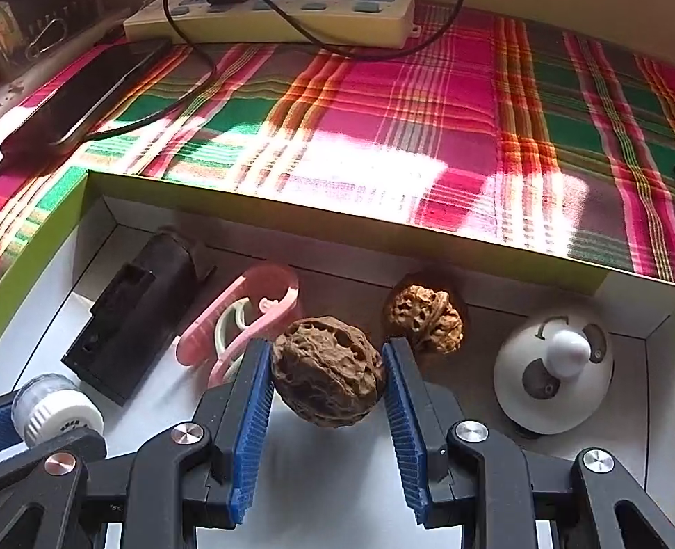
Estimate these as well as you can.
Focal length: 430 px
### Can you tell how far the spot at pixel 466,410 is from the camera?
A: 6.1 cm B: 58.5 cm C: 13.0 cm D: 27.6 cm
C: 13.0 cm

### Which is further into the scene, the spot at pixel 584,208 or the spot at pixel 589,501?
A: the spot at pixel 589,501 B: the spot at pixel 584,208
B: the spot at pixel 584,208

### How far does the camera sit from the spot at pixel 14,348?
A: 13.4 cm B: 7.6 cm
A: 13.4 cm

